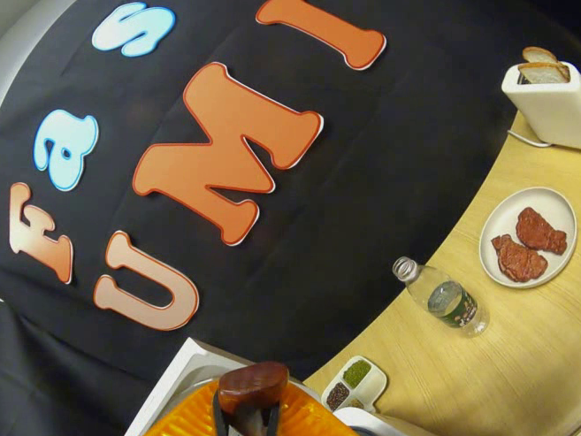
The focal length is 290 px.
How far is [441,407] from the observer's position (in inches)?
12.00

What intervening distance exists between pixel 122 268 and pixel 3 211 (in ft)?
1.729

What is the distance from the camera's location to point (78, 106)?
52.3 centimetres

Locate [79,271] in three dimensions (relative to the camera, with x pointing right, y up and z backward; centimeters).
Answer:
(-59.3, -15.9, -62.8)

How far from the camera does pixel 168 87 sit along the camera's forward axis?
52.9 cm

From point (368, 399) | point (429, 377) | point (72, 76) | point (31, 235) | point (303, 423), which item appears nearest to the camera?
point (303, 423)

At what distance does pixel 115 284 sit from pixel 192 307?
0.231 meters

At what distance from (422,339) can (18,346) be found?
1183mm

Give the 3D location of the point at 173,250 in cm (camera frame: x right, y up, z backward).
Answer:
(-27.2, -8.4, -62.2)

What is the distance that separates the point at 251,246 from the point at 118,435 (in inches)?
30.42

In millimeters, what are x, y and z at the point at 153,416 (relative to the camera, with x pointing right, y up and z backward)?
(-132, -229, -196)

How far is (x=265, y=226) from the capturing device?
61.4cm

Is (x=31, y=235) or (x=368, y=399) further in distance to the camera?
(x=31, y=235)

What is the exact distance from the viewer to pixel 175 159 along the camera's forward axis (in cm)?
56.6

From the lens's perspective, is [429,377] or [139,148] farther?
[139,148]

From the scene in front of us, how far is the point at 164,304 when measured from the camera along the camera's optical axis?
2.173 ft

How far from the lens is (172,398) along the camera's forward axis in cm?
21.3

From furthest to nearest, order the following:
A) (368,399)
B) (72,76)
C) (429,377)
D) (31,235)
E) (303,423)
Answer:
(31,235)
(72,76)
(368,399)
(429,377)
(303,423)

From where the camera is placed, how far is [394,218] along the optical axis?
2.030 feet

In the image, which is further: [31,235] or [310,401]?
[31,235]

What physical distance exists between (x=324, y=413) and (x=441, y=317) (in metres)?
0.331

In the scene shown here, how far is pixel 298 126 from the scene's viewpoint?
0.563m

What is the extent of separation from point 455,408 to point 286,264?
0.492 m
